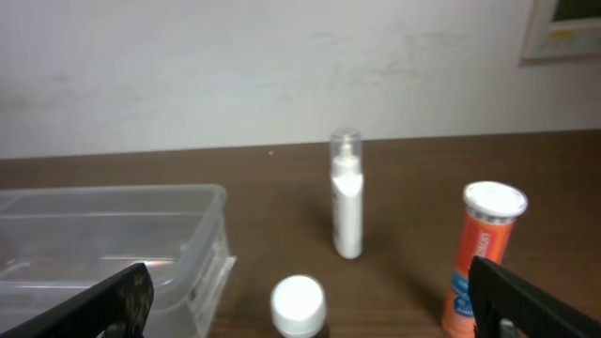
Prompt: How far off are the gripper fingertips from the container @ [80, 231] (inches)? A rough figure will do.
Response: 15 inches

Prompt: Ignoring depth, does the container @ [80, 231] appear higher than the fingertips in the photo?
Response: yes

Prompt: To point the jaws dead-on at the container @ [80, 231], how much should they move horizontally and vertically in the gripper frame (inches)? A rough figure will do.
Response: 10 inches to the left; 6 inches down

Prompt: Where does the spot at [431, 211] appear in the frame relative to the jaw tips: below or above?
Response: above

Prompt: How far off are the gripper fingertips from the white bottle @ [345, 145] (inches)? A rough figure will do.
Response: 9 inches

